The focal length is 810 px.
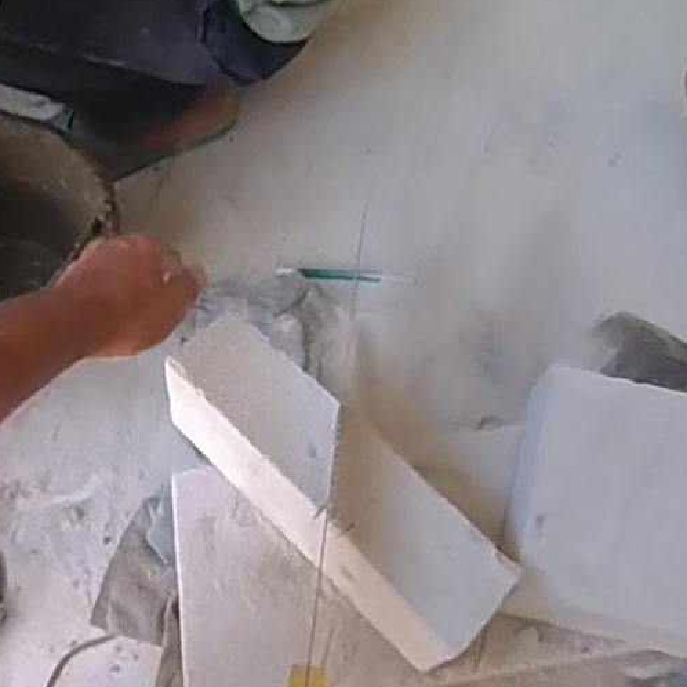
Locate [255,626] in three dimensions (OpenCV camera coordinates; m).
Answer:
(-0.069, 0.224, 0.647)

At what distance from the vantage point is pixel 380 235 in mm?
910

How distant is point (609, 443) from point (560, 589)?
4.87 inches

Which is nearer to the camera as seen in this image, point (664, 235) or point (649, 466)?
point (649, 466)

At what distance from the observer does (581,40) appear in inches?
42.20

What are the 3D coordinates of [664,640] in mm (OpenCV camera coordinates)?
(229, 213, 591)

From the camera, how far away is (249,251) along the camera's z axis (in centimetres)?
89.7

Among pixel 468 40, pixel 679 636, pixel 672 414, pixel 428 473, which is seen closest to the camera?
pixel 679 636

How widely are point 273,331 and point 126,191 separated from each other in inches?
9.83

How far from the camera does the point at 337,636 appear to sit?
643 mm

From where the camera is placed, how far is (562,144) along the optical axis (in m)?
0.994

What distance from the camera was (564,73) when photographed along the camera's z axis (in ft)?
3.430

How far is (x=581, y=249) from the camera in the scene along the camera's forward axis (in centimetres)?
92.1

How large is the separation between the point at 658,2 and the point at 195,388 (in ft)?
2.973

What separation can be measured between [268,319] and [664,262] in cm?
44.8

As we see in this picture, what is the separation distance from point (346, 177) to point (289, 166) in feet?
0.231

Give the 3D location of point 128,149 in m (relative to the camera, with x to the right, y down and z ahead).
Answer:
(-0.241, -0.218, 0.906)

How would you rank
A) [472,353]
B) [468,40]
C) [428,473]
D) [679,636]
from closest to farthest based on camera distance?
[679,636] → [428,473] → [472,353] → [468,40]

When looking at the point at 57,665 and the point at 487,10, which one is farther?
the point at 487,10

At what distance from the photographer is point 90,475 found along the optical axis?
30.68 inches

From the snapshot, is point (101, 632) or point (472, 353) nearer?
point (101, 632)

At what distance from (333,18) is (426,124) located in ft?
0.717

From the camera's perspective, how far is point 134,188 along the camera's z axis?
931 mm
